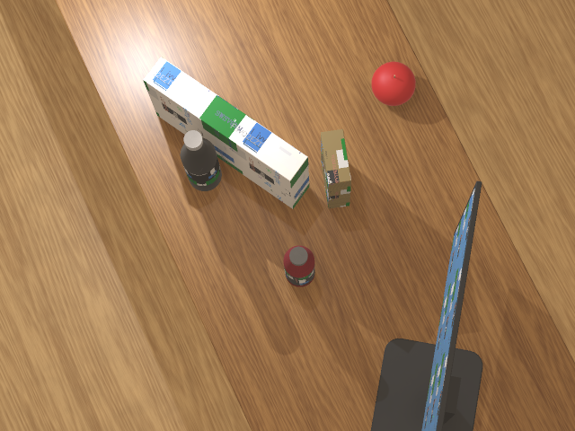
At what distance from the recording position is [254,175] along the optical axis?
7.886 ft

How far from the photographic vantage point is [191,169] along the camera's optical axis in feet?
7.62

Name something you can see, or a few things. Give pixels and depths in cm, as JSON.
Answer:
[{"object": "bottle", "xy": [200, 162], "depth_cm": 230.5}]

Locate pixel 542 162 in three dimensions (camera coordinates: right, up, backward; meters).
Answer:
(0.583, 0.122, -3.180)

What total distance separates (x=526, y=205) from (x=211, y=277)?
1.01 meters

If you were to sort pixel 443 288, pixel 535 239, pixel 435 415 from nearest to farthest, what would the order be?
pixel 435 415
pixel 443 288
pixel 535 239

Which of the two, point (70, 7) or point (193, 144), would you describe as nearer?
point (193, 144)

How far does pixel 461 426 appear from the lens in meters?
2.35

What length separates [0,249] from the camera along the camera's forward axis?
3168 millimetres

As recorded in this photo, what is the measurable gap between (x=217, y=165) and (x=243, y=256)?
171mm

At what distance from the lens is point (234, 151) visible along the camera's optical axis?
7.641 feet

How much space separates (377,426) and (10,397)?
106.9 cm

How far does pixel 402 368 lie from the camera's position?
7.784 feet

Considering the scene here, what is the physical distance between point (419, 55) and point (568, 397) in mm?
1129

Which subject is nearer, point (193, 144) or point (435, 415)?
point (435, 415)

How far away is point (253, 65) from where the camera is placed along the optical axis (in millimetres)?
2512

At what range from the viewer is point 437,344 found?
7.450 feet

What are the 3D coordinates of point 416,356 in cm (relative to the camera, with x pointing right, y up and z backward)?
(22.1, -24.1, -237.7)
